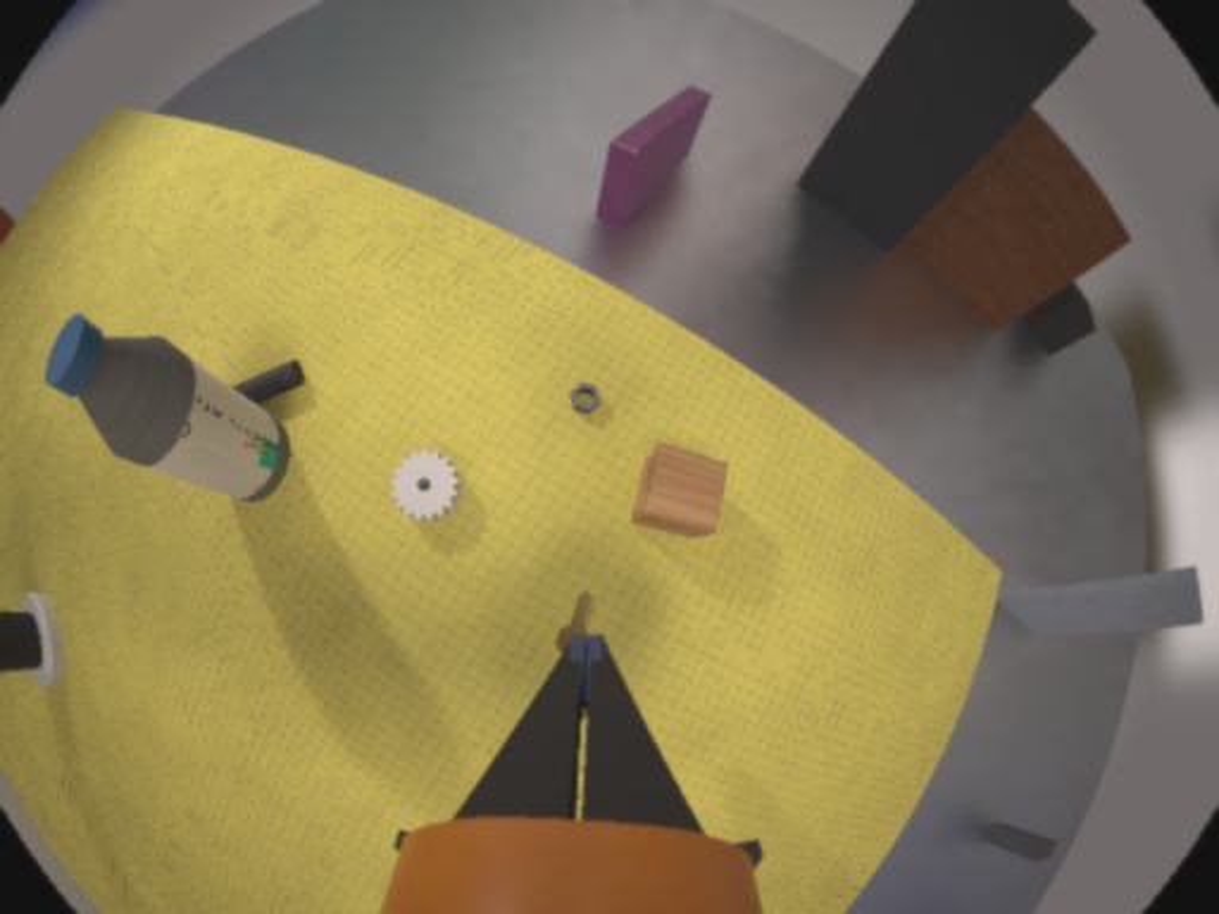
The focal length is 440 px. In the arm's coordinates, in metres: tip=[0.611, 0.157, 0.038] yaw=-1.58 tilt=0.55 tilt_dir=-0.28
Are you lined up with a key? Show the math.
Key: pixel (574, 622)
Where the gripper would land: (574, 622)
Gap right in the picture ≈ 0.000 m
Gap up in the picture ≈ 0.000 m
Picture right, in the arm's axes = (cos(yaw), sin(yaw)) = (cos(-1.58), sin(-1.58)) = (-0.009, -1.000)
Picture up, in the arm's axes = (-sin(yaw), cos(yaw)) = (1.000, -0.009)
Move = gap right × picture right + gap up × picture up = 0.000 × (-0.009, -1.000) + 0.000 × (1.000, -0.009) = (0.000, 0.000) m
New position = tip + move = (0.611, 0.157) + (0.000, 0.000) = (0.611, 0.157) m
Distance to move = √(0.000² + 0.000²) = 0.000 m
Lined up (within 0.02 m)? 0.000 < 0.02, so yes
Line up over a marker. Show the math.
Marker: pixel (272, 382)
Where the gripper would land: (574, 622)
Gap right in the picture ≈ -0.195 m
Gap up in the picture ≈ 0.135 m
Picture right, in the arm's axes = (cos(yaw), sin(yaw)) = (cos(-1.58), sin(-1.58)) = (-0.009, -1.000)
Picture up, in the arm's axes = (-sin(yaw), cos(yaw)) = (1.000, -0.009)
Move = gap right × picture right + gap up × picture up = -0.195 × (-0.009, -1.000) + 0.135 × (1.000, -0.009) = (0.137, 0.194) m
New position = tip + move = (0.611, 0.157) + (0.137, 0.194) = (0.748, 0.351) m
Distance to move = √(0.137² + 0.194²) = 0.237 m
Lined up before moving (within 0.02 m)? 0.237 ≥ 0.02, so no
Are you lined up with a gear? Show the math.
Gear: pixel (417, 479)
Where the gripper would land: (574, 622)
Gap right in the picture ≈ -0.086 m
Gap up in the picture ≈ 0.076 m
Picture right, in the arm's axes = (cos(yaw), sin(yaw)) = (cos(-1.58), sin(-1.58)) = (-0.009, -1.000)
Picture up, in the arm's axes = (-sin(yaw), cos(yaw)) = (1.000, -0.009)
Move = gap right × picture right + gap up × picture up = -0.086 × (-0.009, -1.000) + 0.076 × (1.000, -0.009) = (0.077, 0.085) m
New position = tip + move = (0.611, 0.157) + (0.077, 0.085) = (0.688, 0.242) m
Distance to move = √(0.077² + 0.085²) = 0.115 m
Lined up (within 0.02 m)? 0.115 ≥ 0.02, so no
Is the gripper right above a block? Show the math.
Block: pixel (679, 493)
Where the gripper would land: (574, 622)
Gap right in the picture ≈ 0.050 m
Gap up in the picture ≈ 0.066 m
Picture right, in the arm's axes = (cos(yaw), sin(yaw)) = (cos(-1.58), sin(-1.58)) = (-0.009, -1.000)
Picture up, in the arm's axes = (-sin(yaw), cos(yaw)) = (1.000, -0.009)
Move = gap right × picture right + gap up × picture up = 0.050 × (-0.009, -1.000) + 0.066 × (1.000, -0.009) = (0.066, -0.051) m
New position = tip + move = (0.611, 0.157) + (0.066, -0.051) = (0.677, 0.106) m
Distance to move = √(0.066² + (-0.051)²) = 0.083 m
Lined up (within 0.02 m)? 0.083 ≥ 0.02, so no
